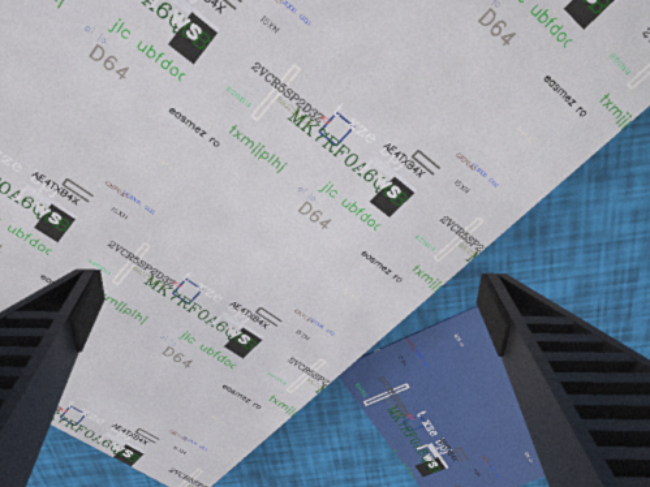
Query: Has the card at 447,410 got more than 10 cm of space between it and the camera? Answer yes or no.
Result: Yes
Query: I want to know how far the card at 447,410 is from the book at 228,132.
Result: 12.9 cm
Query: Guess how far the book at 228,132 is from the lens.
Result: 16.2 cm
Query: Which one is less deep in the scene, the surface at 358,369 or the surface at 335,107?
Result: The surface at 335,107
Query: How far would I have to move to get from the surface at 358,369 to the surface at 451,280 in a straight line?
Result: 4.4 cm
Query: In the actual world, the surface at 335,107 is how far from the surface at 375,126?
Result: 1.2 cm
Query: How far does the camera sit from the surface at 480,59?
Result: 15.5 cm
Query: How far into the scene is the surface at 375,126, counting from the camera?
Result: 16.2 cm
